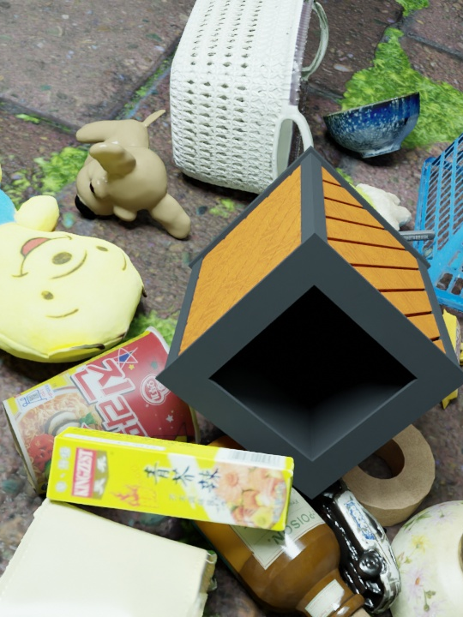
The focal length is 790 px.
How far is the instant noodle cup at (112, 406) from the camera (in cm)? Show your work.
Edges: (26, 473), (194, 413)
Actual size ≈ 12.4 cm
Size in pixels = sqrt((194 - 26)^2 + (473 - 413)^2) = 178 px
Distance from the camera = focal length * actual size / size in pixels = 790 * 12.4 / 178 = 55.0 cm
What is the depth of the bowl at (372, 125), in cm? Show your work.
Edges: (328, 132), (420, 109)
Actual size ≈ 11.0 cm
Size in pixels = sqrt((420 - 328)^2 + (132 - 109)^2) = 95 px
Distance from the camera = focal length * actual size / size in pixels = 790 * 11.0 / 95 = 91.5 cm
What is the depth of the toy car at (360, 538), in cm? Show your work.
Edges: (333, 484), (388, 608)
Actual size ≈ 9.7 cm
Size in pixels = sqrt((388 - 333)^2 + (608 - 484)^2) = 136 px
Distance from the camera = focal length * actual size / size in pixels = 790 * 9.7 / 136 = 56.3 cm
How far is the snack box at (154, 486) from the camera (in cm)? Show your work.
Edges: (50, 461), (289, 495)
Actual size ≈ 15.0 cm
Size in pixels = sqrt((289 - 50)^2 + (495 - 461)^2) = 241 px
Distance from the camera = focal length * actual size / size in pixels = 790 * 15.0 / 241 = 49.2 cm
